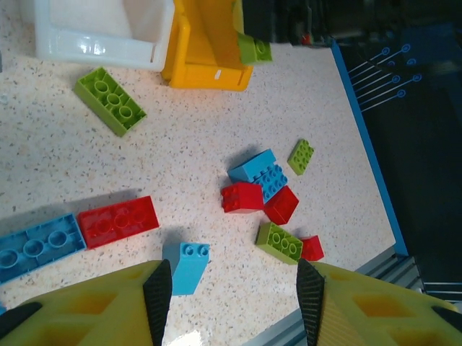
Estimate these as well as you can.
If you faced the camera, which of your ears, left or right, would be farther from the white bin seen at (79,42)?
=> Left.
Would the white bin seen at (79,42) sit on the left once the photo is rotated through 180 degrees?
=> No.
